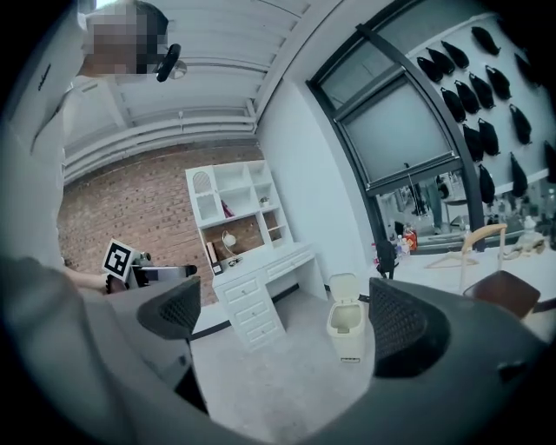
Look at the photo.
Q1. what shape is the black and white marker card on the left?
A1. square

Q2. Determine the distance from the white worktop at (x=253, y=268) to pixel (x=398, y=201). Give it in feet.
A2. 4.8

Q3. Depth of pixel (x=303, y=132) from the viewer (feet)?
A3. 4.0

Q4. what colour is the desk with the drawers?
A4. white

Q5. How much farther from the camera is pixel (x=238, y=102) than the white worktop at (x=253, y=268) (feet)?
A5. 1.6

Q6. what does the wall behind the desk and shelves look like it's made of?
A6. brick

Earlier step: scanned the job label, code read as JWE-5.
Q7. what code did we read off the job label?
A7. JWE-5

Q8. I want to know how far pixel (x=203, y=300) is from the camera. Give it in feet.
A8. 4.2

